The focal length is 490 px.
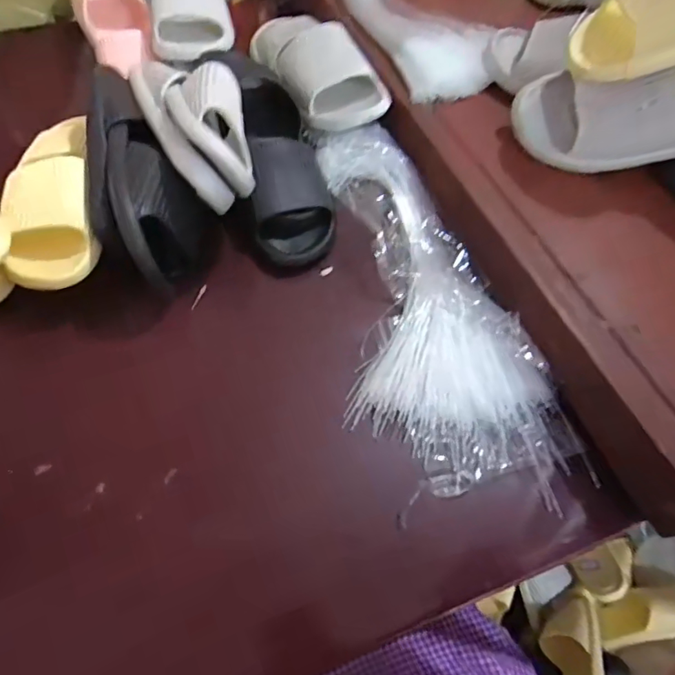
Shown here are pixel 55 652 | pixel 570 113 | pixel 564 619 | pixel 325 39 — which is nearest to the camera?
pixel 55 652

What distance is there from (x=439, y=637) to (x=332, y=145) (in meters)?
0.59

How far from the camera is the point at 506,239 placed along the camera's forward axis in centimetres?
53.1

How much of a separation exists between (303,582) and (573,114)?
604 millimetres

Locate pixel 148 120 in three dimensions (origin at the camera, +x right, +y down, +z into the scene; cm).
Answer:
(-21.2, -24.2, 53.9)

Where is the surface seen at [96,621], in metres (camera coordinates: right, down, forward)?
(-0.262, 0.308, 0.504)

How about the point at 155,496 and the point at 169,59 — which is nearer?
the point at 155,496

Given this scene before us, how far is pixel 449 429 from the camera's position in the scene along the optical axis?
48.0cm

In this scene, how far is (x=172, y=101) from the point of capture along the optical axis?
512 mm

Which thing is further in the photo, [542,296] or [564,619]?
[564,619]

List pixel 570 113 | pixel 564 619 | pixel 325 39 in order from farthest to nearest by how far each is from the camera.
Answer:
pixel 564 619
pixel 325 39
pixel 570 113

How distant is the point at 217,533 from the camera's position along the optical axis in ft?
1.86

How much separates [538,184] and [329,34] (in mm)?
328

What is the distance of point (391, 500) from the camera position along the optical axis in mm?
552

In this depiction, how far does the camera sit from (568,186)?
0.61 m

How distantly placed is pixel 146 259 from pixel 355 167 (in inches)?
11.57

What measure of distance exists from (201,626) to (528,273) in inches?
20.59

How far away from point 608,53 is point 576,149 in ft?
0.32

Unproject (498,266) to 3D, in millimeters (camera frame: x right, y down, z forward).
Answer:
(171, -76, 553)

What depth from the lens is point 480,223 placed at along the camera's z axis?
1.833 ft

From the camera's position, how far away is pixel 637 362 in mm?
465

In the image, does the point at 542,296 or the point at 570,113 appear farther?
the point at 570,113

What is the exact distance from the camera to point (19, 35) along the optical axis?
0.81m
